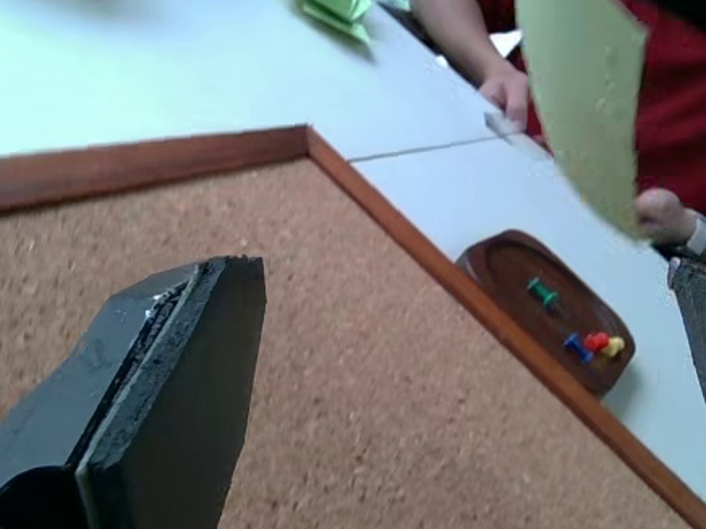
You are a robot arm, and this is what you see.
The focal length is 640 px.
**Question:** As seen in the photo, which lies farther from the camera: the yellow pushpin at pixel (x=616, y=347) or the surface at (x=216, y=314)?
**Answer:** The yellow pushpin at pixel (x=616, y=347), I'd say.

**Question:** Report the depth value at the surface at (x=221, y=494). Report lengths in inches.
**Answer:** 3.2 inches.

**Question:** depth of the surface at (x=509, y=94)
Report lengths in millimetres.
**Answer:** Around 663 millimetres.

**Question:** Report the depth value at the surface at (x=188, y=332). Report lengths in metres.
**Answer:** Its depth is about 0.071 metres.

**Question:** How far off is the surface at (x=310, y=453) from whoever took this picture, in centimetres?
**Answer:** Its depth is about 17.4 centimetres.

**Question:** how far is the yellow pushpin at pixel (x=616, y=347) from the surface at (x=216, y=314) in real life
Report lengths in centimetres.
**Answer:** It comes to 30.1 centimetres.

